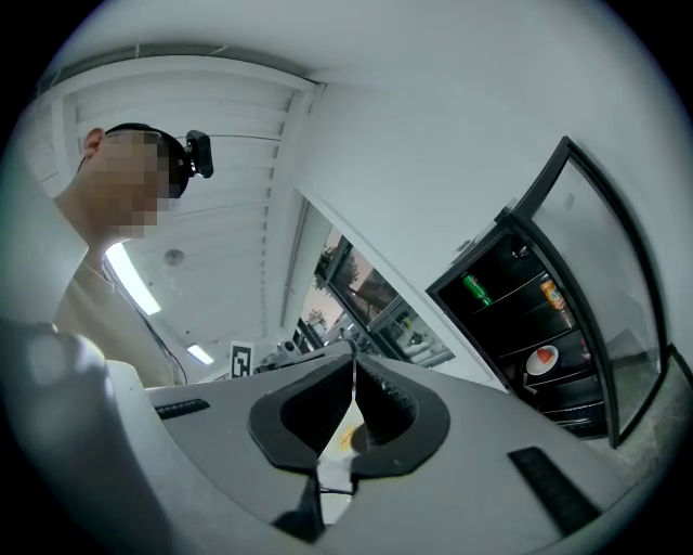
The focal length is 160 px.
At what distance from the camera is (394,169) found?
0.806m

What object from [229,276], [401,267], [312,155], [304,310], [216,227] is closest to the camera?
[401,267]

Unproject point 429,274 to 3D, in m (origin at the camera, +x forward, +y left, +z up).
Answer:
(0.881, -0.430, 0.013)

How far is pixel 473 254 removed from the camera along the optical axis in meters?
0.375

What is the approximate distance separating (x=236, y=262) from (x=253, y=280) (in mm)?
555

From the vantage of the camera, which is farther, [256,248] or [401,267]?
[256,248]

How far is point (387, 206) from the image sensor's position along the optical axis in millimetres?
921

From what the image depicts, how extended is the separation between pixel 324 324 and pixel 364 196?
2031 mm

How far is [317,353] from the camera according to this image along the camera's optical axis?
0.186m

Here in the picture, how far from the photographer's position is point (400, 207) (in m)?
0.868

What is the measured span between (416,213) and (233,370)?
942 millimetres

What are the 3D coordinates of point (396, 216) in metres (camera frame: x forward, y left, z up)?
(0.900, -0.250, 0.353)

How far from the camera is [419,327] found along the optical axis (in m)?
1.447

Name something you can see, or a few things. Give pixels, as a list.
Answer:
- small plate (535,363)

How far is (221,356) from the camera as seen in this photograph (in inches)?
118.27

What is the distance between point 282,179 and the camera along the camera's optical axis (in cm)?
149.6

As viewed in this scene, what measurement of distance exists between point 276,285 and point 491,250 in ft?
9.330

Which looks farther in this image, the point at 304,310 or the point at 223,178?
the point at 304,310
